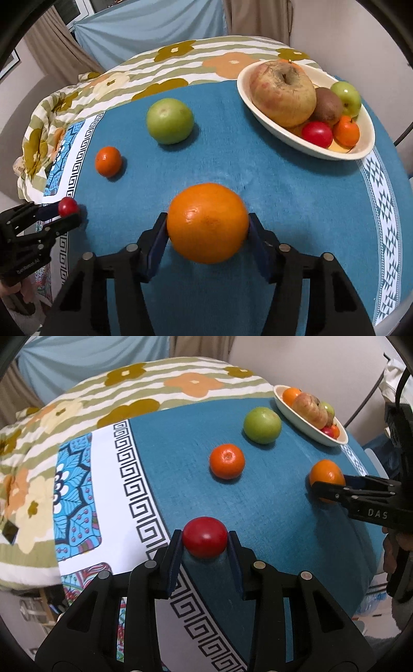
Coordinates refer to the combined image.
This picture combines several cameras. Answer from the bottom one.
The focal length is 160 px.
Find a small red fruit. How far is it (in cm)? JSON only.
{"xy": [205, 536], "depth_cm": 9.9}
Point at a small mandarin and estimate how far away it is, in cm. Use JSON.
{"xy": [226, 462], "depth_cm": 14.9}
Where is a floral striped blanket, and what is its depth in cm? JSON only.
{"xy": [167, 391], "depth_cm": 57.5}
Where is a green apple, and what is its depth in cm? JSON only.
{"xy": [262, 425], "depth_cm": 17.5}
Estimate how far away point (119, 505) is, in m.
0.142
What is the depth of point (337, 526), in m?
0.159
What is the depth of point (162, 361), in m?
0.734
